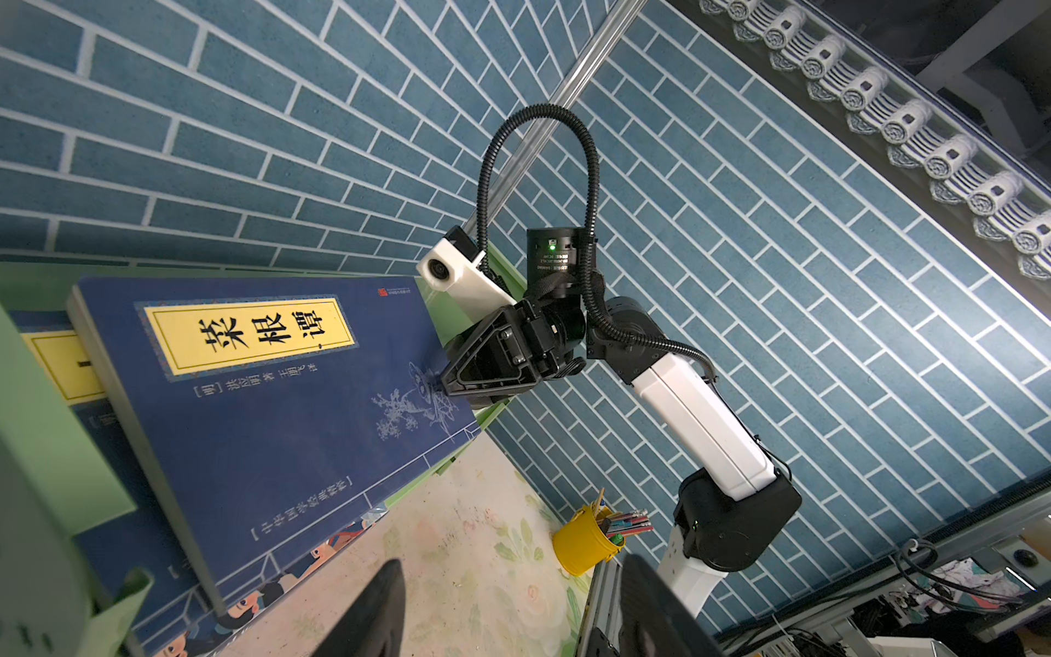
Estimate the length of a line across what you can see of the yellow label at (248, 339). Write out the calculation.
Physical span ≈ 3.2 cm
Opposite edges: (247, 302), (250, 363)
Span in pixels = √((250 − 247)² + (363 − 302)²) = 61 px
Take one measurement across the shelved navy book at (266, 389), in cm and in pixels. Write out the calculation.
Physical span ≈ 19.6 cm
Opposite edges: (135, 453), (427, 313)
Span in pixels = √((427 − 135)² + (453 − 313)²) = 324 px
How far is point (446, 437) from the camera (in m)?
0.28
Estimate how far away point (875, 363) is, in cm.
63.9
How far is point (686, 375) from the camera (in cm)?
32.8
